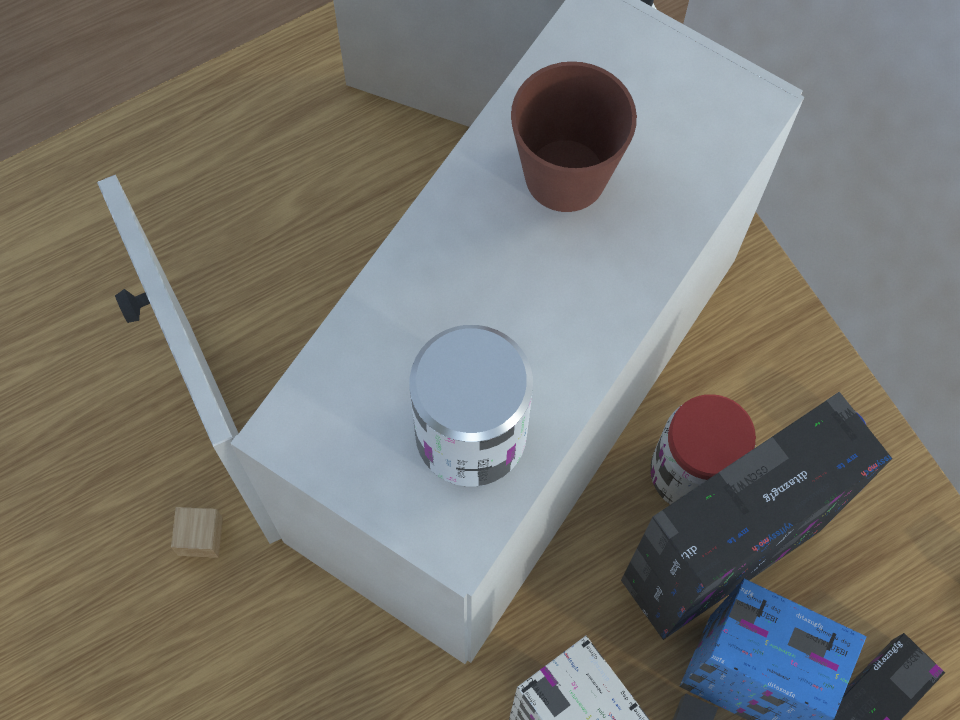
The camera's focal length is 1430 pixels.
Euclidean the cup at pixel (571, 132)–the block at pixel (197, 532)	46.3cm
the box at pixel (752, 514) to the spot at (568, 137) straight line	29.7cm
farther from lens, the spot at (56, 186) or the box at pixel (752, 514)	The spot at (56, 186)
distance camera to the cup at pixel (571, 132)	101.9cm
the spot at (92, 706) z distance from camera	117.8cm
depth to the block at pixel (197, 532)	119.4cm
